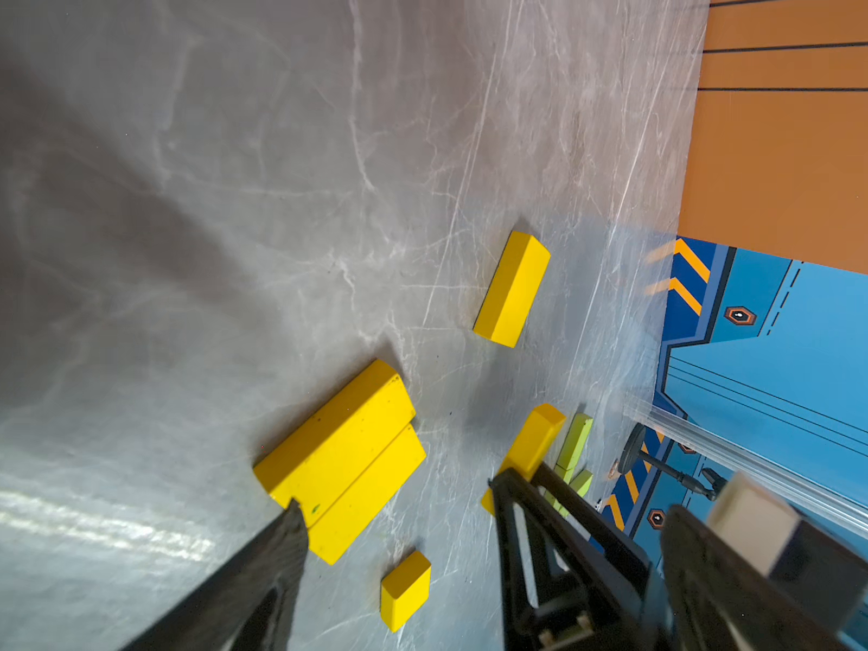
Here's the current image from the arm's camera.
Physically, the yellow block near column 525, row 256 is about 2.3in in length.
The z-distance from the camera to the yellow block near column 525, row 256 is 8.1in.
